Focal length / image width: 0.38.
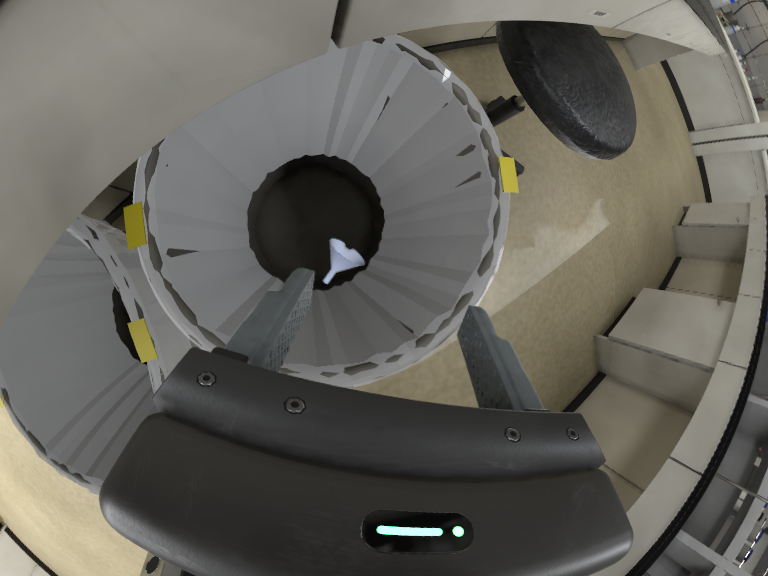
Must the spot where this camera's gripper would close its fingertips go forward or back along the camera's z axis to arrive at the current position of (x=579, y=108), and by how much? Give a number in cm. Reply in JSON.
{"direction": "forward", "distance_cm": 16.5}

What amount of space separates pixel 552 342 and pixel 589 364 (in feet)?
1.166

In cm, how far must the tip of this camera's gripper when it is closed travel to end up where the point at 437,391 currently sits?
84.6

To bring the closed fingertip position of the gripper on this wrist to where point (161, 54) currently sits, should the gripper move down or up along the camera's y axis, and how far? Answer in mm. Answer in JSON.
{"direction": "up", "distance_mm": 97}

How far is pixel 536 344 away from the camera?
39.66 inches

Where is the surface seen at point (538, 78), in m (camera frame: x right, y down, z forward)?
(0.224, -0.303, 0.308)

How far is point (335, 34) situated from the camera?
12.3cm

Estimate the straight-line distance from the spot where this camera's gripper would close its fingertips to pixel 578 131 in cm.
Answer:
42.8

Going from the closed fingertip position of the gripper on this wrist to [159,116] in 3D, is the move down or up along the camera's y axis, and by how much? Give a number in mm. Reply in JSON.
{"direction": "up", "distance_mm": 92}

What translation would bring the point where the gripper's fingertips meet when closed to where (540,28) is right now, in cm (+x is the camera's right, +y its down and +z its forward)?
(24.2, -41.4, 13.2)

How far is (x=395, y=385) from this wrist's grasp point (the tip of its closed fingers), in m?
0.774

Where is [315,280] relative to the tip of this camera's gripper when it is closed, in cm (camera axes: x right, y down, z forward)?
(-18.4, -2.8, 61.2)

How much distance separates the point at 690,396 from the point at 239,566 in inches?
55.46

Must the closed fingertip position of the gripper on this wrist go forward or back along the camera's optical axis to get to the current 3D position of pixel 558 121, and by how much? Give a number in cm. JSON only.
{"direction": "forward", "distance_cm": 18.9}

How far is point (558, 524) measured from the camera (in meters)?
0.037

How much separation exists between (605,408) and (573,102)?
1.270 meters

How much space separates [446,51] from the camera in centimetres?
77.5

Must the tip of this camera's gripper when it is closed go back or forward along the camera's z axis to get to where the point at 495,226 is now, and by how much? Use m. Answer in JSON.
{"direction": "forward", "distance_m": 0.176}

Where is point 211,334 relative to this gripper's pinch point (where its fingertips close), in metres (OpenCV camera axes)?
(-0.178, 0.039, 0.109)

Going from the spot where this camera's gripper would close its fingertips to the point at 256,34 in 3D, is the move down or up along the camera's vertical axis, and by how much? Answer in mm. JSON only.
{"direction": "up", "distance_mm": 119}
